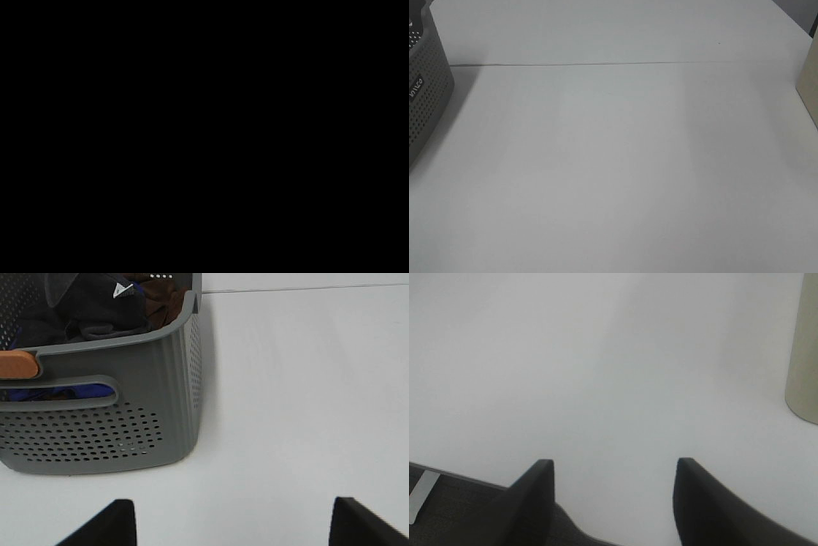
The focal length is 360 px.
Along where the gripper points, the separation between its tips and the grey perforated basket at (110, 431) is 23.9 cm.
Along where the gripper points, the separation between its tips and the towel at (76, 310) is 35.0 cm.
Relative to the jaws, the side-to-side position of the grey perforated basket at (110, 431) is 11.9 cm to the left.
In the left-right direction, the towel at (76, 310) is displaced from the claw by 17.7 cm to the left.
